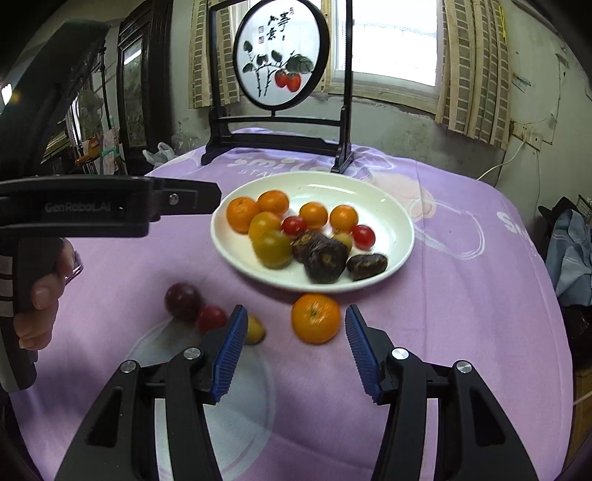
> Where along the depth axis is the dark red fruit at (184, 302), counting from the camera, in cm? Tell me briefly.
In camera coordinates, the dark red fruit at (184, 302) has a depth of 18.9 cm.
> Is point (331, 423) farther from the camera than the red tomato at (212, 318)?
Nope.
> Please tell me the depth of the small yellow fruit at (256, 329) as seen from the camera. Report lengths in cm. Tell me briefly.
Looking through the camera, the small yellow fruit at (256, 329) is about 18.0 cm away.
